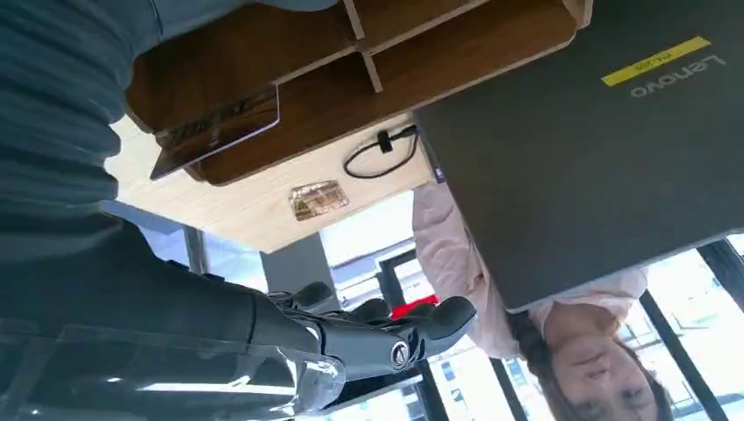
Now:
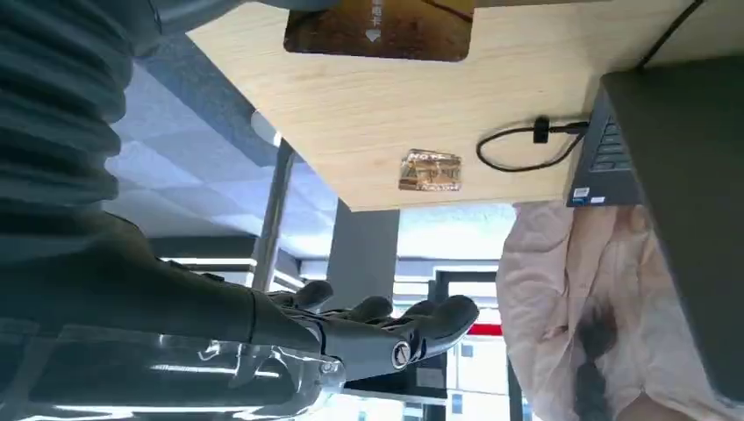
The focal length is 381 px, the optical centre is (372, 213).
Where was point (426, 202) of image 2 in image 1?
[328, 221]
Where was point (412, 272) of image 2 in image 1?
[357, 272]
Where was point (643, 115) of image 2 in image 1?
[437, 120]
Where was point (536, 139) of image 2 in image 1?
[384, 150]
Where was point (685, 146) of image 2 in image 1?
[466, 138]
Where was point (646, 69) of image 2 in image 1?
hidden
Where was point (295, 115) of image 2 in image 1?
[178, 200]
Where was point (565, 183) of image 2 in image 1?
[427, 168]
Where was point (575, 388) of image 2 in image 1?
[507, 320]
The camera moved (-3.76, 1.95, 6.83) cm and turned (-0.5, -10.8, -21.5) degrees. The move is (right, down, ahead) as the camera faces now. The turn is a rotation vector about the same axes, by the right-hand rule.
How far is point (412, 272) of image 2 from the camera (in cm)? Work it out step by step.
Same point in image 1: (357, 272)
Lens distortion: small
Corrected for the turn = (357, 272) rotated by (0.5, 10.8, 21.5) degrees = (407, 273)
Parallax in x = 407 - 412 = -5 px, too small to triangulate
Depth ≈ 344.7 cm
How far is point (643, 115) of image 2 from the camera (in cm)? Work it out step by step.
Same point in image 1: (437, 120)
Lens distortion: small
Corrected for the turn = (437, 120) rotated by (0.5, 10.8, 21.5) degrees = (546, 157)
Parallax in x = 546 - 643 = -97 px
Pixels from centre = 546 - 372 = 174 px
Depth = (focal length * move right - pixels from centre * move ahead) / parallax = (381 * (-3.76) - 174 * 6.83) / (-97) = (-1432.56 - 1188.42) / (-97) = -2620.98 / (-97) = 27.0 cm
